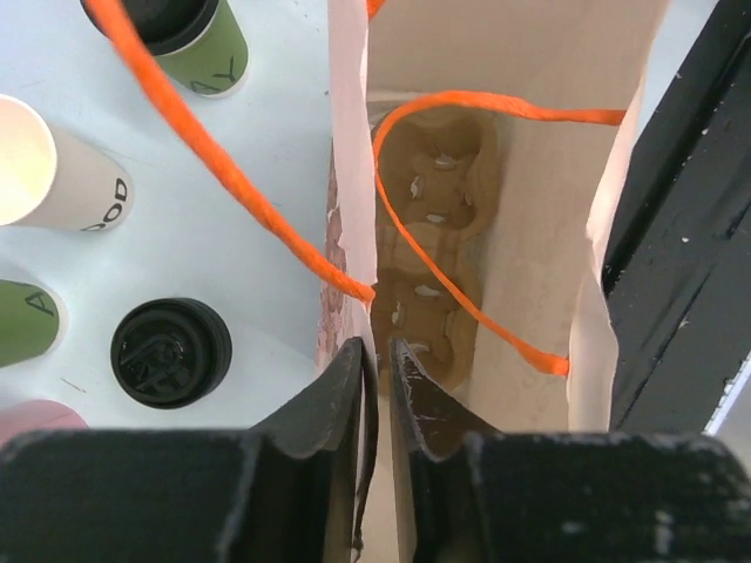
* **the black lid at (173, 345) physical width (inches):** 3.5
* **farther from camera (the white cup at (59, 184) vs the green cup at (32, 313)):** green cup
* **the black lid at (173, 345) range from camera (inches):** 13.9
